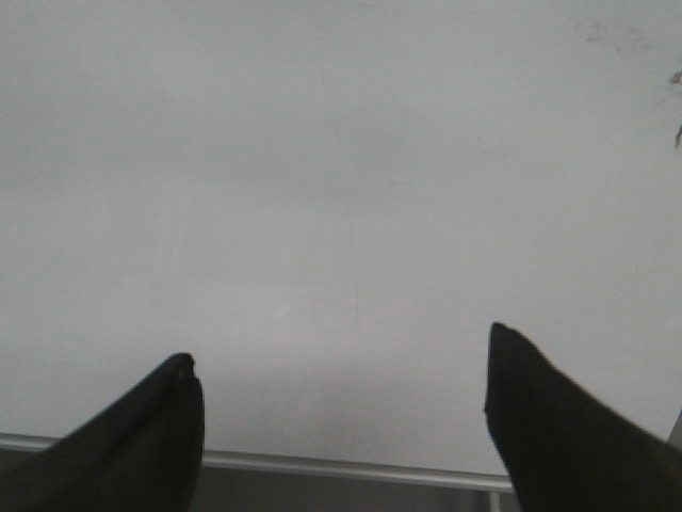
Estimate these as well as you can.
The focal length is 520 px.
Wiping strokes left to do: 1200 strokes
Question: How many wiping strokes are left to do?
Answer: 1200 strokes

Question: Can you measure the whiteboard at [341, 160] to point [244, 290]? Report lengths in cm. Round it.
Answer: 11 cm

Question: which one closer to camera, point [244, 290] or the whiteboard at [341, 160]?
Answer: the whiteboard at [341, 160]

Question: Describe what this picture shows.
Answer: Two dark, blurry gripper fingers reach in from the bottom of the view in front of a pale, mostly blank surface with a thin metallic edge and a few dark smudges.

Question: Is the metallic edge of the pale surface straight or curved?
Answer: Straight

